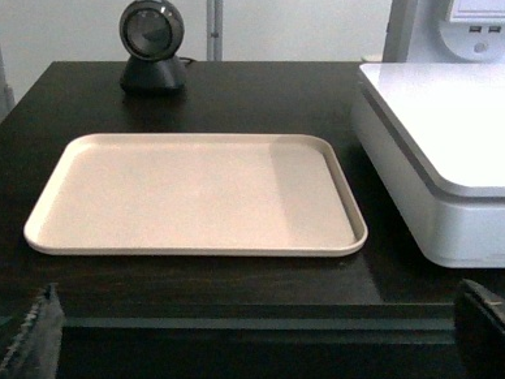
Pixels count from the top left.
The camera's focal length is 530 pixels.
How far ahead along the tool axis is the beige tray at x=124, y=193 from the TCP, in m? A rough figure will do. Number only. 0.38
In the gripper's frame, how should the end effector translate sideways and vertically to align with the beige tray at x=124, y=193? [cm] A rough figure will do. left: 9 and down: 21
